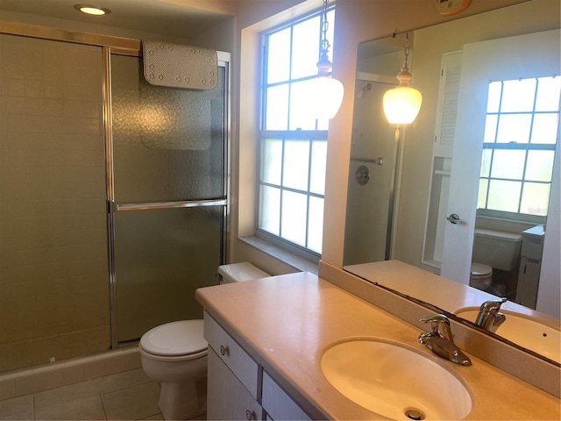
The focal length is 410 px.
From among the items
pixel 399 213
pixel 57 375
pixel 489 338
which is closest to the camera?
pixel 489 338

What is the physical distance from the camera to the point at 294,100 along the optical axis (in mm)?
2412

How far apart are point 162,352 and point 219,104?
155 cm

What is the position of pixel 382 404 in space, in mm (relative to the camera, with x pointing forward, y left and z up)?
(1162, -290, -552)

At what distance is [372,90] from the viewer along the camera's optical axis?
1.61 m

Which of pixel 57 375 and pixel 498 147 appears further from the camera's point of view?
pixel 57 375

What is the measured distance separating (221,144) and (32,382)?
1.79 meters

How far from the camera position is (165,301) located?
280cm

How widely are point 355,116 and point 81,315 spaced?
2.26 meters

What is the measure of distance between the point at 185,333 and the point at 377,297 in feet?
3.74

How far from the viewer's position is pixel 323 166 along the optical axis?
2.21m

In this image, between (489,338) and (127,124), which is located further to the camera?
(127,124)

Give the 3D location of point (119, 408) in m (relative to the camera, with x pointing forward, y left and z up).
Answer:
(2.23, 0.88, -1.08)

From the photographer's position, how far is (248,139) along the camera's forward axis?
106 inches

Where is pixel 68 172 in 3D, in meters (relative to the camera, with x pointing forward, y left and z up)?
(2.63, 1.36, 0.25)

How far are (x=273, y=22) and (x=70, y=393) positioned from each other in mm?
2425

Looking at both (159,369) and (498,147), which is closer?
(498,147)

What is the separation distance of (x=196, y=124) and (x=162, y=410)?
1689 millimetres

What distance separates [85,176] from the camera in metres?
2.69

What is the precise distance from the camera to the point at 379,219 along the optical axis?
162cm

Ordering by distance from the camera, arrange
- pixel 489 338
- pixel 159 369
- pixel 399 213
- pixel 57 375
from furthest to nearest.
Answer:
pixel 57 375 > pixel 159 369 > pixel 399 213 > pixel 489 338

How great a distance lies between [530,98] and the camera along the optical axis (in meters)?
1.08

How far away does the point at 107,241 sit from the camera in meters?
2.52
